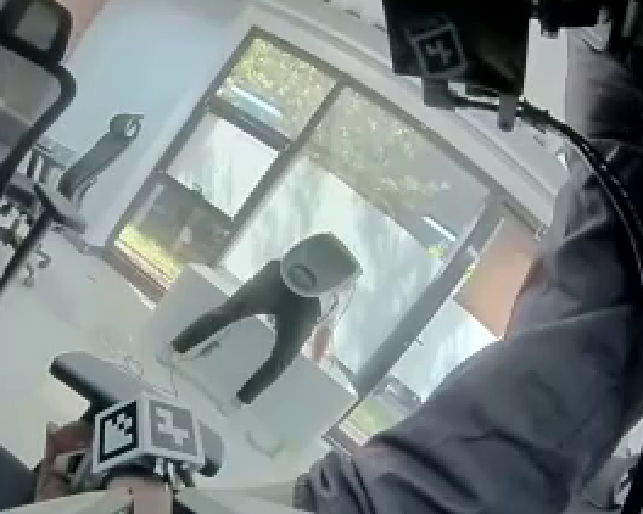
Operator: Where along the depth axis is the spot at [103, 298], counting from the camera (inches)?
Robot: Approx. 88.0 inches.
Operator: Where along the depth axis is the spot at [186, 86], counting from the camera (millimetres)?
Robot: Approx. 3089 millimetres.
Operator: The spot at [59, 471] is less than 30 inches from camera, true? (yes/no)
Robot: Yes.
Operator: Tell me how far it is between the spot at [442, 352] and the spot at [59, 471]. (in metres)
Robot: Approx. 3.524 metres.
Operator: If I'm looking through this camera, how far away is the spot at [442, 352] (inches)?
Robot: Approx. 137.1 inches.
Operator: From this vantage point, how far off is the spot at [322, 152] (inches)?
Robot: Approx. 134.6 inches.
